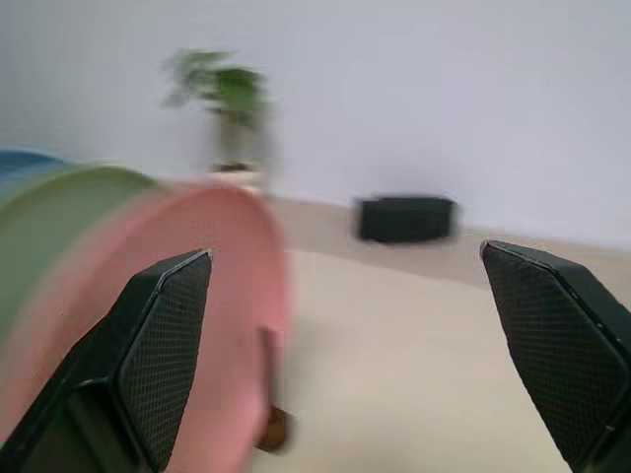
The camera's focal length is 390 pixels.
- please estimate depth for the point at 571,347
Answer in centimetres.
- about 6.7 cm
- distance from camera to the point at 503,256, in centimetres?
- about 9.2 cm
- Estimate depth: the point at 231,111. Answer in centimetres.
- about 70.5 cm
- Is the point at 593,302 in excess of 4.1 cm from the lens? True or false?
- true
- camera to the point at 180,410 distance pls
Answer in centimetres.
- about 8.0 cm
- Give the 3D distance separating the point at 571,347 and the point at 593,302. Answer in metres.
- about 0.009 m
